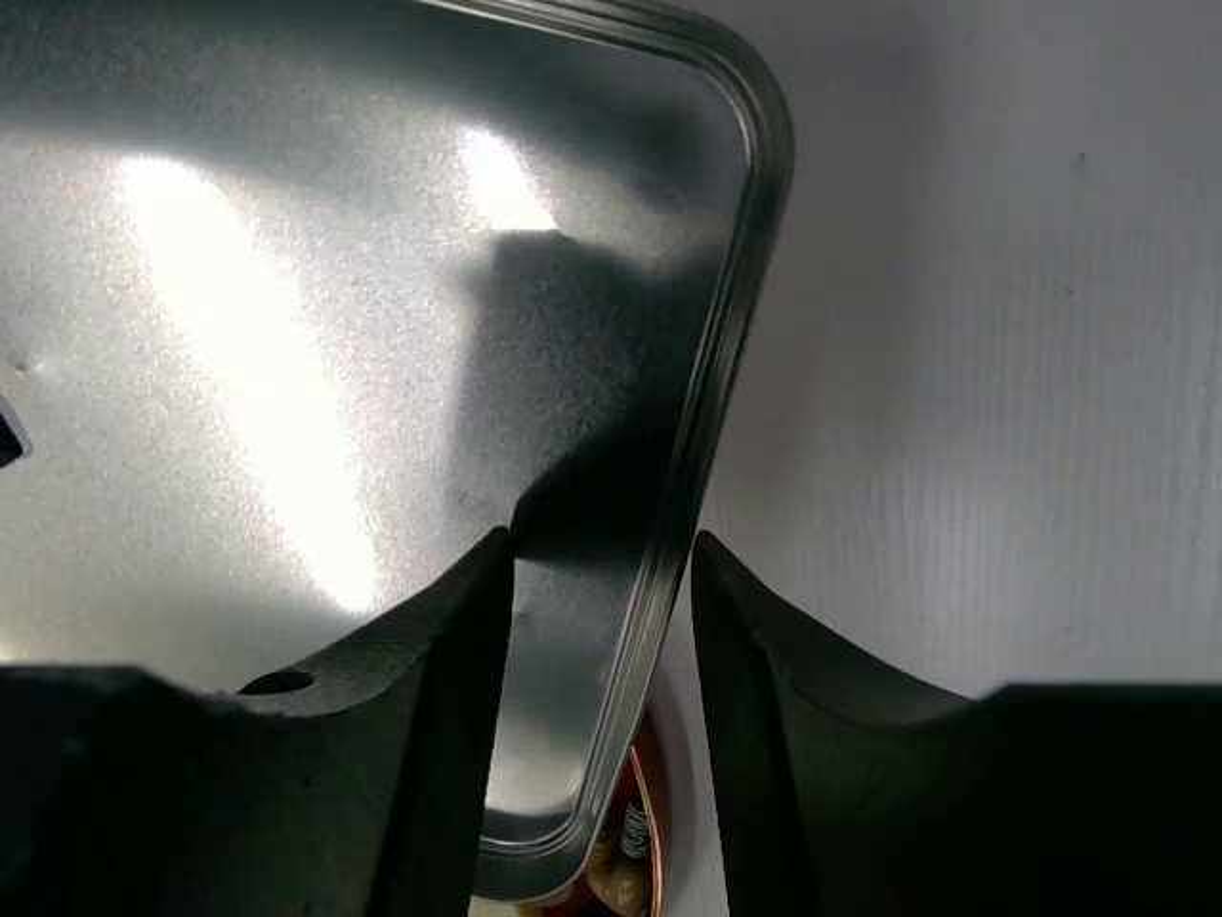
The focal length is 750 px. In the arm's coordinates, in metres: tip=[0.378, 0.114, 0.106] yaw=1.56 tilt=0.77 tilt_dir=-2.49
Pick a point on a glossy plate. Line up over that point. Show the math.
Glossy plate: pixel (375, 285)
Where the gripper would land: (599, 547)
Error right in the picture ≈ -0.039 m
Error up in the picture ≈ 0.051 m
Picture right, in the arm's axes = (cos(yaw), sin(yaw)) = (cos(1.56), sin(1.56)) = (0.011, 1.000)
Picture up, in the arm's axes = (-sin(yaw), cos(yaw)) = (-1.000, 0.011)
Move = error right × picture right + error up × picture up = -0.039 × (0.011, 1.000) + 0.051 × (-1.000, 0.011) = (-0.051, -0.038) m
Goal = tip + move = (0.378, 0.114) + (-0.051, -0.038) = (0.327, 0.076) m
Length of the move = √((-0.051)² + (-0.038)²) = 0.064 m
Lined up before the move (within 0.02 m)? 0.064 ≥ 0.02, so no
